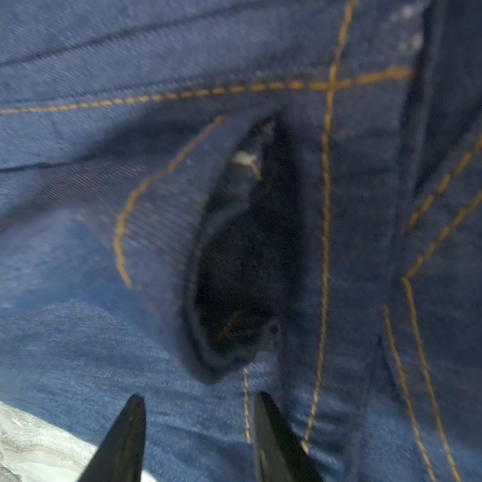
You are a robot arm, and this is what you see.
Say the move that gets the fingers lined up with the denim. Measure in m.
The move is 0.050 m to the left and 0.081 m up.
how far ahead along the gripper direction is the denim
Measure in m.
0.049 m ahead.
